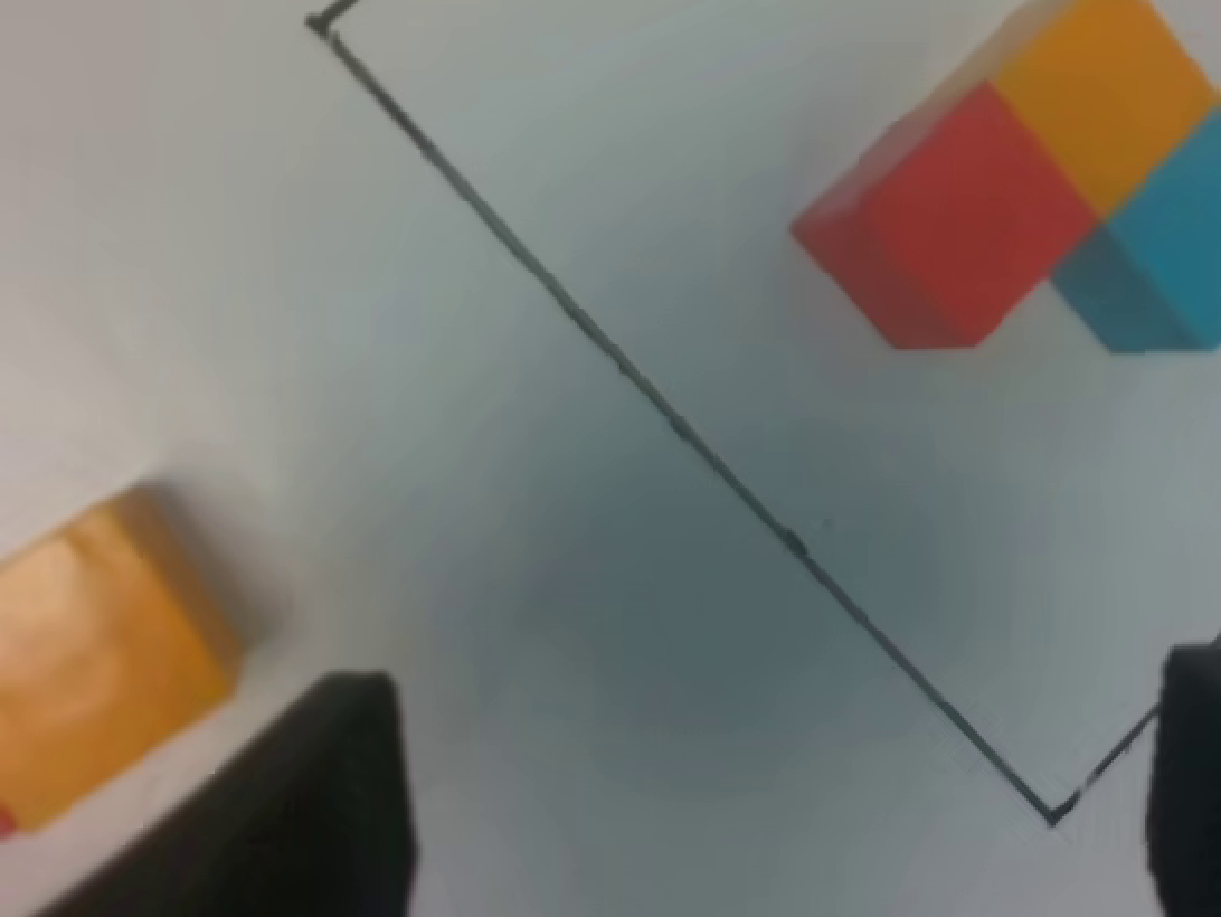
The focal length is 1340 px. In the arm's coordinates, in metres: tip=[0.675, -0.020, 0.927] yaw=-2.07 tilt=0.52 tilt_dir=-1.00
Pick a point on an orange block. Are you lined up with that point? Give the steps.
Orange block: at (101, 660)
Going straight down, the gripper lands at: (518, 581)
Error right in the image ≈ -0.074 m
Error up in the image ≈ -0.008 m
Image right, in the arm's axes = (cos(yaw), sin(yaw)) = (cos(-2.07), sin(-2.07)) = (-0.479, -0.878)
Image up, in the arm's axes = (-sin(yaw), cos(yaw)) = (0.878, -0.479)
Move = error right × image right + error up × image up = -0.074 × (-0.479, -0.878) + (-0.008) × (0.878, -0.479) = (0.028, 0.069) m
Target = tip + move = (0.675, -0.020) + (0.028, 0.069) = (0.703, 0.049) m
Length of the move = √(0.028² + 0.069²) = 0.074 m
Lined up (within 0.02 m)? 0.074 ≥ 0.02, so no
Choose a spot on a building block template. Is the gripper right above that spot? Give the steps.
Building block template: at (1052, 157)
Going straight down, the gripper lands at: (518, 581)
Error right in the image ≈ 0.101 m
Error up in the image ≈ 0.086 m
Image right, in the arm's axes = (cos(yaw), sin(yaw)) = (cos(-2.07), sin(-2.07)) = (-0.479, -0.878)
Image up, in the arm's axes = (-sin(yaw), cos(yaw)) = (0.878, -0.479)
Move = error right × image right + error up × image up = 0.101 × (-0.479, -0.878) + 0.086 × (0.878, -0.479) = (0.027, -0.130) m
Target = tip + move = (0.675, -0.020) + (0.027, -0.130) = (0.702, -0.150) m
Length of the move = √(0.027² + (-0.130)²) = 0.133 m
Lined up (within 0.02 m)? 0.133 ≥ 0.02, so no
